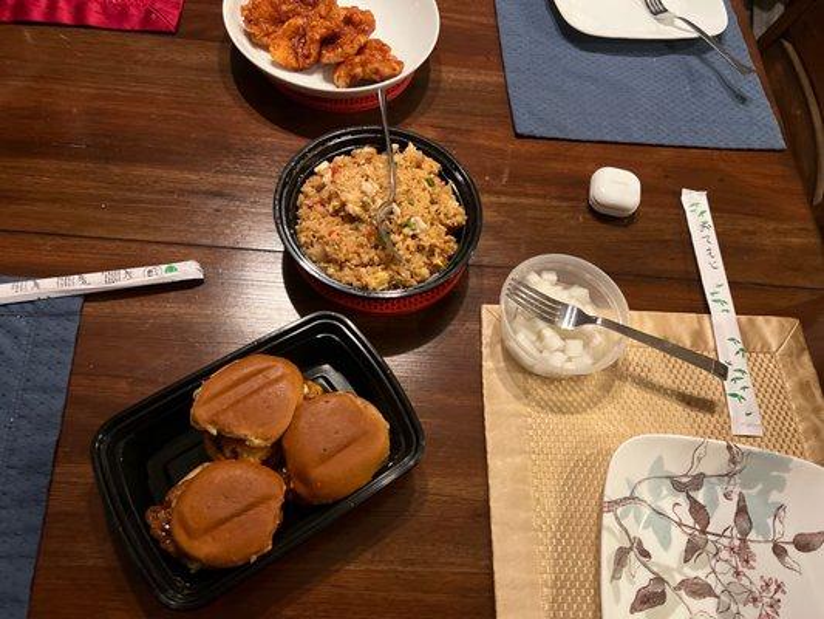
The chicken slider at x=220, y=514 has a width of 9.0 cm.
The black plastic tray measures 14.3 cm across.
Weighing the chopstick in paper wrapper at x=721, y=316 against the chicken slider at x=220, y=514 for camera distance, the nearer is the chicken slider.
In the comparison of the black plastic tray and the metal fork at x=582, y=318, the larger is the black plastic tray.
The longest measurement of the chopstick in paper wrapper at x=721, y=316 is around 21.6 cm.
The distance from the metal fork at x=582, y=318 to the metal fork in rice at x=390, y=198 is 18.2 cm.
